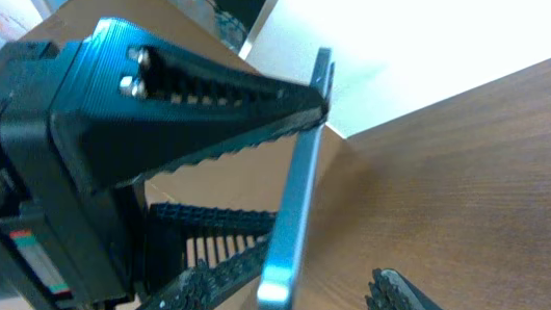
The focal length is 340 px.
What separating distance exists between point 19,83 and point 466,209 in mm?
445

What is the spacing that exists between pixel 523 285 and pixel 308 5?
561 millimetres

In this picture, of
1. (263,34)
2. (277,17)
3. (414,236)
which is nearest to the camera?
(414,236)

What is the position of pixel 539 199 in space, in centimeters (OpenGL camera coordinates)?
(27.1, -4.5, -33.1)

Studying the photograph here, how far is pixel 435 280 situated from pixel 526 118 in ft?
0.798

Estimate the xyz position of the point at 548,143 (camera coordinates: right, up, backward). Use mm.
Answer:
(310, 14, -367)

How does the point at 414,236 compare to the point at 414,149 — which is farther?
the point at 414,149

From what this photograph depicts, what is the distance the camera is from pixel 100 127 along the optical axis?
3.00 inches

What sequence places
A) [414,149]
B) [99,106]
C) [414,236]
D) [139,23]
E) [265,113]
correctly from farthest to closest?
[139,23] > [414,149] > [414,236] > [265,113] > [99,106]

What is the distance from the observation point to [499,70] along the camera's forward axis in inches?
20.04

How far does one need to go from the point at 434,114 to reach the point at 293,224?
62.9 cm

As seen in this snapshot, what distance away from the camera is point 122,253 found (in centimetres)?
11.9

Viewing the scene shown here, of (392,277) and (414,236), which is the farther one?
(414,236)

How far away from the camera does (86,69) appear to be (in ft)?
0.291

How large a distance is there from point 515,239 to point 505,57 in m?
0.300

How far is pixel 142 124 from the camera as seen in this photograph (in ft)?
0.268

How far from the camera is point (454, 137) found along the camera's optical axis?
1.727 ft

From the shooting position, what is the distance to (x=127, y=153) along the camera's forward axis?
3.27 inches

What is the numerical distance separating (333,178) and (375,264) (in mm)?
382

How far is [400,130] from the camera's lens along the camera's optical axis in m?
0.708

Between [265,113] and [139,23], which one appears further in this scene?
[139,23]

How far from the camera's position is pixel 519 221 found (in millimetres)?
332

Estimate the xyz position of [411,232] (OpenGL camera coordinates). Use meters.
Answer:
(0.191, -0.109, -0.462)
